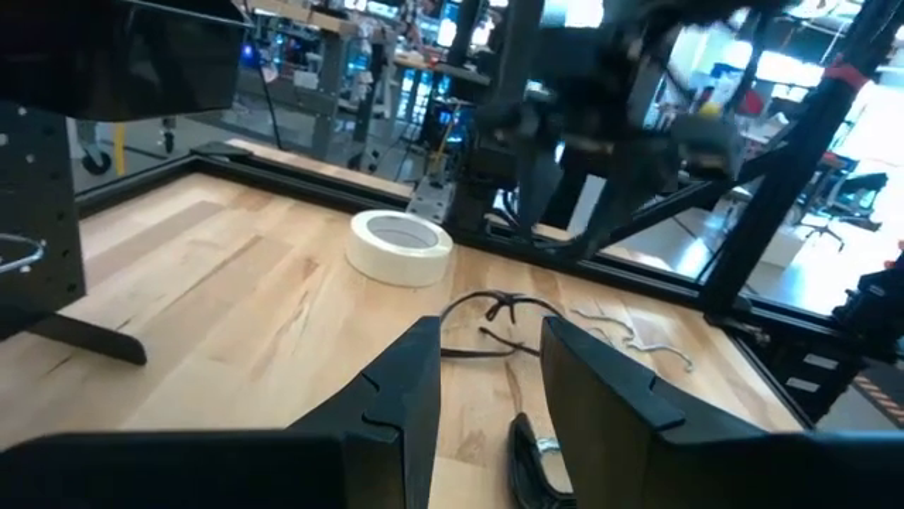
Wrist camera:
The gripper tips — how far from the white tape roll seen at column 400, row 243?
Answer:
16.3 inches.
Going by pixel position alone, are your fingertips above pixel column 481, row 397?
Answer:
Yes.
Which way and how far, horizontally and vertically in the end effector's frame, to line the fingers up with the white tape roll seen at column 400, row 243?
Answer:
2.9 inches left and 4.1 inches down.
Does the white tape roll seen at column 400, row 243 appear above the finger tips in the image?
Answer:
Yes.
